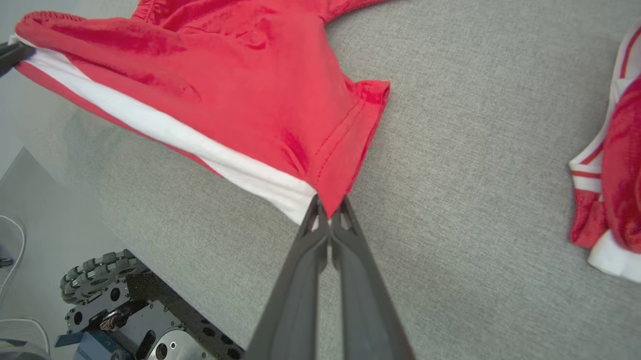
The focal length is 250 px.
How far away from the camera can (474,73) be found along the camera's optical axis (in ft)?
0.630

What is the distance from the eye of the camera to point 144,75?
8.14 inches

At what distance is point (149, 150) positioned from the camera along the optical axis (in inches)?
10.20

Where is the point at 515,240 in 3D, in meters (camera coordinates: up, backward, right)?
(-0.040, -0.158, 0.128)

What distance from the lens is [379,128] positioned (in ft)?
0.648

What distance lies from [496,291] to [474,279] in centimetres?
1.4

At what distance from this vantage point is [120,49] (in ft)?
0.686

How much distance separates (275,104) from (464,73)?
15.3 centimetres

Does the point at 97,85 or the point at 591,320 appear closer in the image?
the point at 591,320

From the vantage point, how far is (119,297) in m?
0.461

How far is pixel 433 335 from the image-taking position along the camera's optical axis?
0.527 ft

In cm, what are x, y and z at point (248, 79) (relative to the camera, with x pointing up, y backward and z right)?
(8.9, -22.0, -6.4)

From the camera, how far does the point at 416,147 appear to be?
0.187 meters

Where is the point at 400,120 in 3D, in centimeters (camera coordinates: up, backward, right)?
(4.6, -19.5, 6.4)

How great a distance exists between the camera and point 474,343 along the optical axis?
0.154 metres

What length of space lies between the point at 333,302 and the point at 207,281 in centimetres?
11.6

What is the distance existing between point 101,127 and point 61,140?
8.5 centimetres

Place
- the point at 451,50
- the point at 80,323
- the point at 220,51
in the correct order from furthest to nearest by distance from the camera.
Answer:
the point at 80,323 > the point at 220,51 > the point at 451,50

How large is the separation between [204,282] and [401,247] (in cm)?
17.3

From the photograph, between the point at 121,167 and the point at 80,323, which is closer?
the point at 121,167

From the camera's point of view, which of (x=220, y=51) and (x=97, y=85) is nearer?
(x=97, y=85)

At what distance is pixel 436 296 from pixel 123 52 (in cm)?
31.8

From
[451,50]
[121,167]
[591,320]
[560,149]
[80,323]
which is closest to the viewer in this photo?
[591,320]
